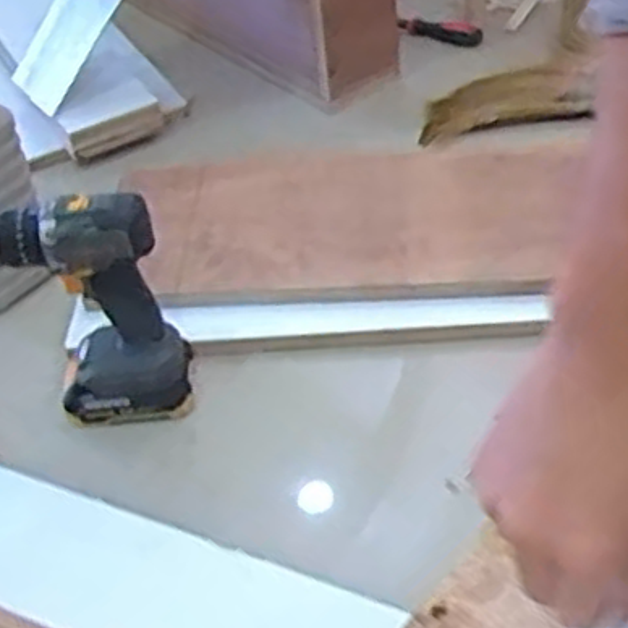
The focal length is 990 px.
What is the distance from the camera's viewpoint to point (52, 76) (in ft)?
4.085

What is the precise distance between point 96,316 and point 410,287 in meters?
0.303

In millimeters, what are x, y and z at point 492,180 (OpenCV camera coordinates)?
(194, -145, 1085)

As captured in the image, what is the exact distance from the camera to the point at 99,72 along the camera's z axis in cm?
125.5

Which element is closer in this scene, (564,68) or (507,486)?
(507,486)

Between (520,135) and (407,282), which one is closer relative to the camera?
(407,282)

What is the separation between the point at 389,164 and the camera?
1104 mm

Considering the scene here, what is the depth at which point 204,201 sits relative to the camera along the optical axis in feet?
3.558

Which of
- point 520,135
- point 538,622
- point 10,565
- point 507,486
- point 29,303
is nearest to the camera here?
point 507,486

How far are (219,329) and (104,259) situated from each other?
0.173 metres

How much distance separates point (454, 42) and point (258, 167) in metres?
0.400

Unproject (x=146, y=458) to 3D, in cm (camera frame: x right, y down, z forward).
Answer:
(-15.2, 13.2, 90.4)

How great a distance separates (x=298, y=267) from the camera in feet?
3.191

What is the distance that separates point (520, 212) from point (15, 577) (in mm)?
602

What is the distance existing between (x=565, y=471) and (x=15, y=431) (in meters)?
0.654

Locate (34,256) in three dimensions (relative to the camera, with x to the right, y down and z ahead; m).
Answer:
(-0.225, -0.046, 0.790)

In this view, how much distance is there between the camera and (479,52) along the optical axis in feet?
4.465

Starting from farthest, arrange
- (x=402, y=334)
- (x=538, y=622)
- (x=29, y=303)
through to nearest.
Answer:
(x=29, y=303) > (x=402, y=334) > (x=538, y=622)

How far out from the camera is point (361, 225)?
3.349 ft

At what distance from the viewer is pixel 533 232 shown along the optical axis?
99.4 cm

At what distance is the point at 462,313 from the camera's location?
941mm

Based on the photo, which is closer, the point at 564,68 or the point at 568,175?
the point at 568,175

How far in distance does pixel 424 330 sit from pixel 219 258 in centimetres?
21.9
